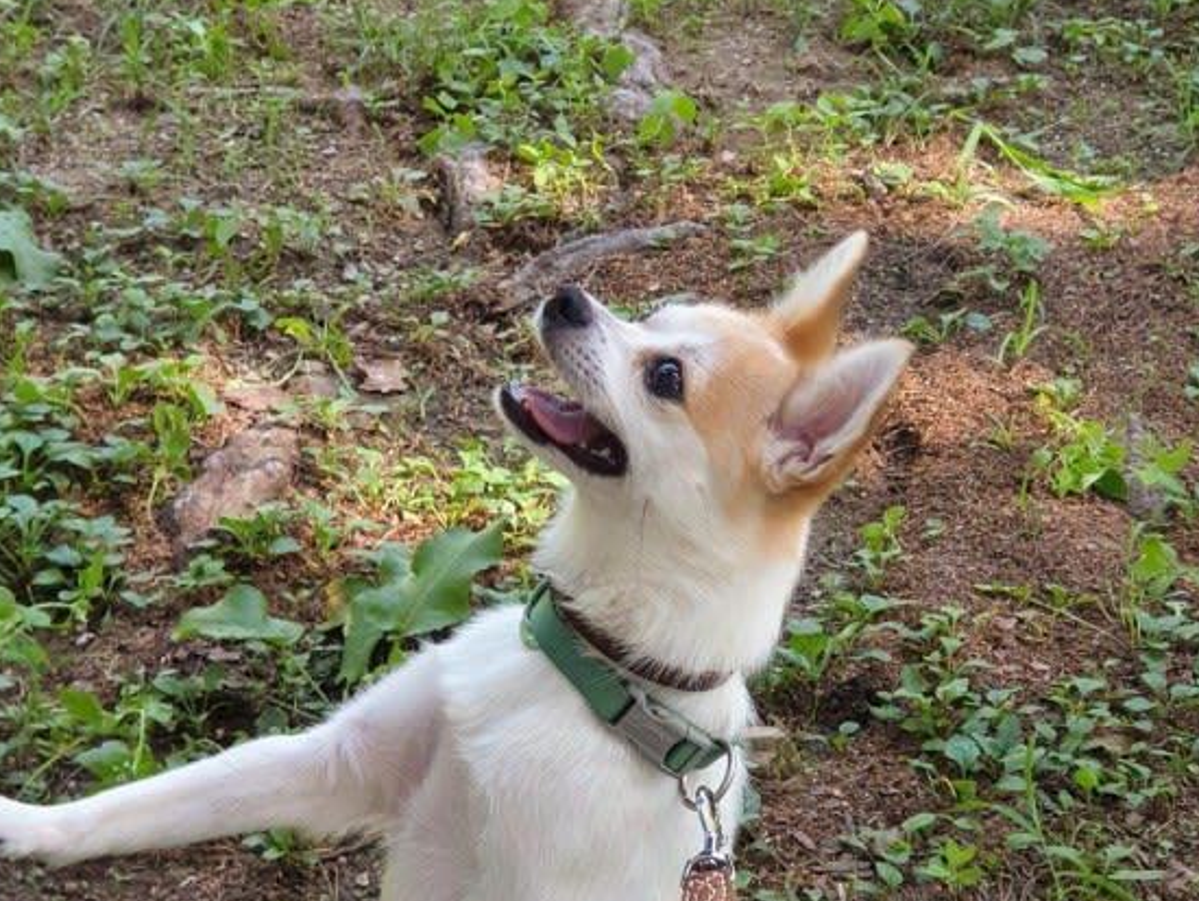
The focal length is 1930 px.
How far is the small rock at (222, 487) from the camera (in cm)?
442.2
